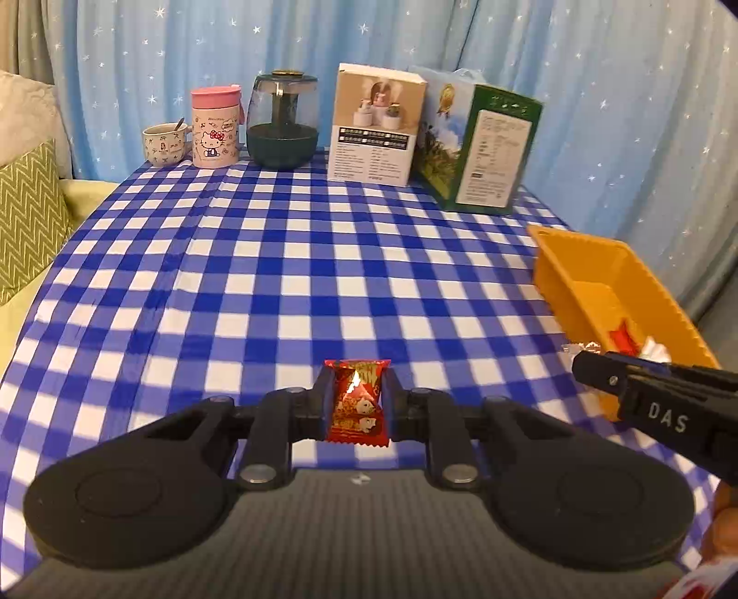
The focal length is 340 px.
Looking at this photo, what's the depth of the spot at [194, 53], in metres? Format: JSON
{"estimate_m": 0.649}
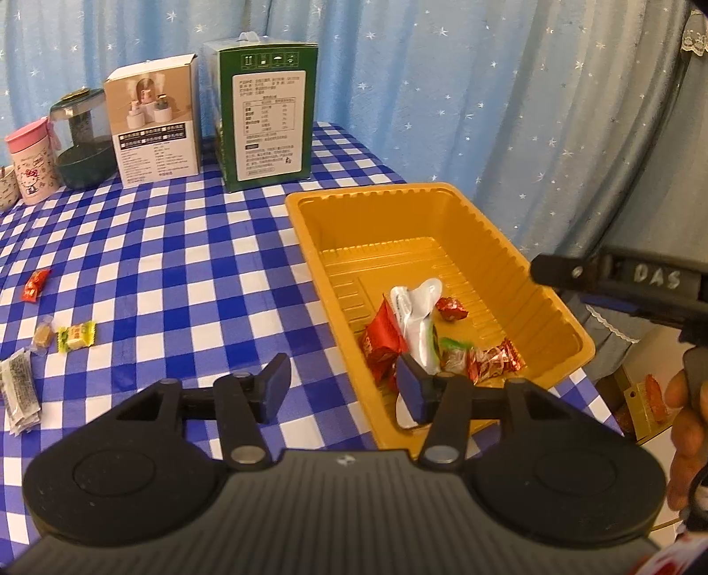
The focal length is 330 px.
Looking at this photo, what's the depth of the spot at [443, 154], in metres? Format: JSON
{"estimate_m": 0.810}
